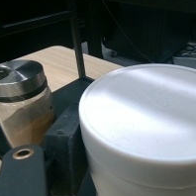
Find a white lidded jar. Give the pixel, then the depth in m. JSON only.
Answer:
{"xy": [164, 132], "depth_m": 0.062}

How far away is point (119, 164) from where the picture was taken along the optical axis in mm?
61

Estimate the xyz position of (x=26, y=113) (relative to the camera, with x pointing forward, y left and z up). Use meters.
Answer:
(0.262, 0.080, -0.017)

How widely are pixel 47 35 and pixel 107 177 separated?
3.563 feet

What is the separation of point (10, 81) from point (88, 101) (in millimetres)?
187

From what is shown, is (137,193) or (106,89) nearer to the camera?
(137,193)

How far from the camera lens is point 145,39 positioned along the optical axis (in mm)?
1375

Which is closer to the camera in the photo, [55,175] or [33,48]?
[55,175]

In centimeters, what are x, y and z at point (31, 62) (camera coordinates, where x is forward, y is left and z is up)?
(28.1, 8.0, 4.3)

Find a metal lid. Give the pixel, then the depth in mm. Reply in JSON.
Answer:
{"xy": [17, 81], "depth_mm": 243}

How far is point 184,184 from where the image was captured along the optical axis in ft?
0.187

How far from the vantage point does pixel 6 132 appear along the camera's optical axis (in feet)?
0.932

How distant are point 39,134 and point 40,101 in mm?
46

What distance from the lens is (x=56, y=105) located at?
1.297 feet

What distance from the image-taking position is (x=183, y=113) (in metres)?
0.068

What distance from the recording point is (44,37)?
1.070m

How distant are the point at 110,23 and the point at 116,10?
0.352 ft

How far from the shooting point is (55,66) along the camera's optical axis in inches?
22.30

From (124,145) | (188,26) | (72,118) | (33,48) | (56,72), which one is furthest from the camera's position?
(188,26)
